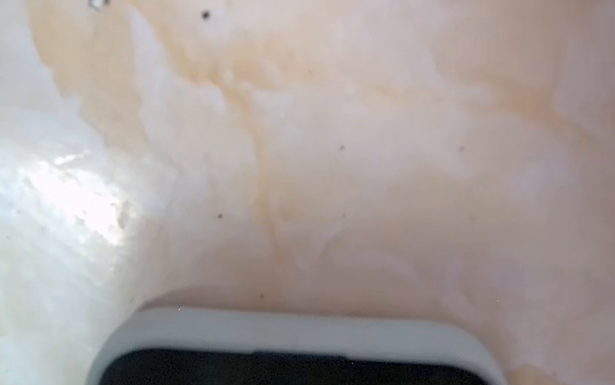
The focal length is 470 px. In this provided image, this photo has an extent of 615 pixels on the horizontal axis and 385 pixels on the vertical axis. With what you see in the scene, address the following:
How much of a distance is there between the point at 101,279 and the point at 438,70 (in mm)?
70

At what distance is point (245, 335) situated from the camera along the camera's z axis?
8.0cm

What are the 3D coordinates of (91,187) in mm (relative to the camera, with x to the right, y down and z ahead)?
(-39, -1, 83)

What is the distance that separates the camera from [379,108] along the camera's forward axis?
0.080m

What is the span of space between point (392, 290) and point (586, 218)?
36 millimetres

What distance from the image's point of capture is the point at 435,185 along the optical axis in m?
0.083

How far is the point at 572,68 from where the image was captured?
0.078 m

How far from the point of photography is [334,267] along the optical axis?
0.285ft

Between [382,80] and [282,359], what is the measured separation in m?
0.047

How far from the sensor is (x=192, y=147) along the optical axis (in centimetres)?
8.2

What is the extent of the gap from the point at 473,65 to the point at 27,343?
9.5cm

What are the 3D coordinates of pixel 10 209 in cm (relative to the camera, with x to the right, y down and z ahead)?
(-5.4, 0.3, 8.5)

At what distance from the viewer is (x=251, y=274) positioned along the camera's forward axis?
8.8 centimetres

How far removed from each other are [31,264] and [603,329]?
0.353ft

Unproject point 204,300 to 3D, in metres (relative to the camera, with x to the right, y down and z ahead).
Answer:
(-0.020, 0.019, 0.089)

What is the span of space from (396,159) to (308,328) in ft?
0.103

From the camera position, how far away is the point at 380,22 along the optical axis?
0.250ft

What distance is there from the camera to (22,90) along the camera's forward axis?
0.261 feet
